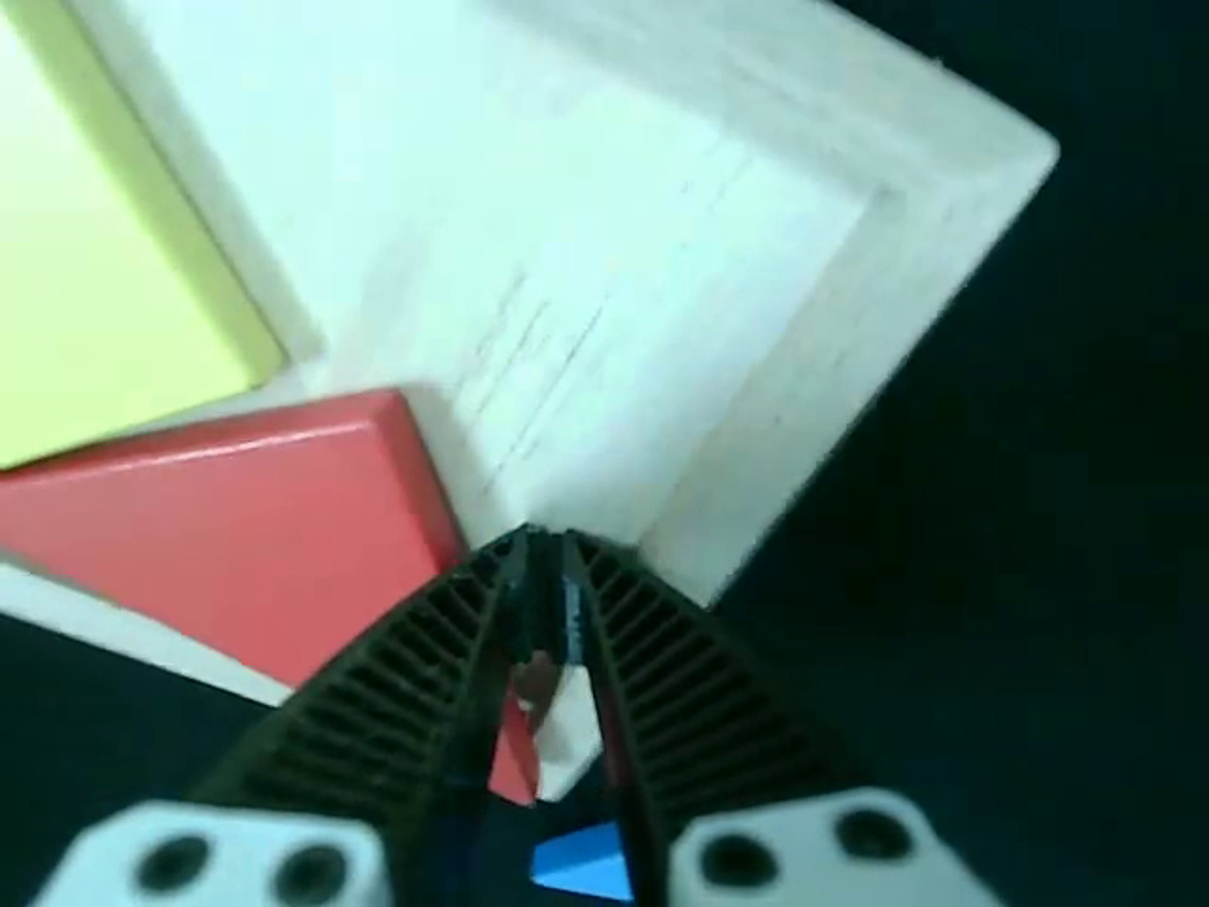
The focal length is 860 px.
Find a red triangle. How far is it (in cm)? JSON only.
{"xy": [248, 548], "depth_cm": 12.7}
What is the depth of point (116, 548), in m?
0.129
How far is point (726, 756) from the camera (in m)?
0.087
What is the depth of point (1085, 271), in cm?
10.0
